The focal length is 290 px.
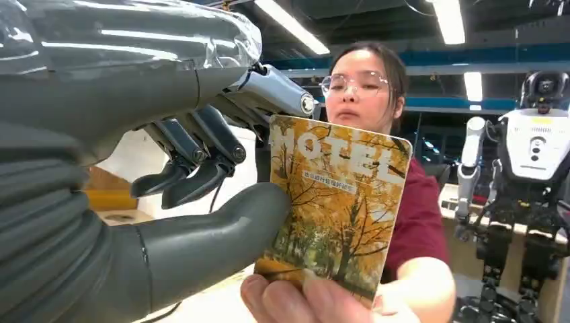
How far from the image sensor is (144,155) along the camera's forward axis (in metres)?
0.799

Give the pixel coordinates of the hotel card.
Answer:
[339, 202]
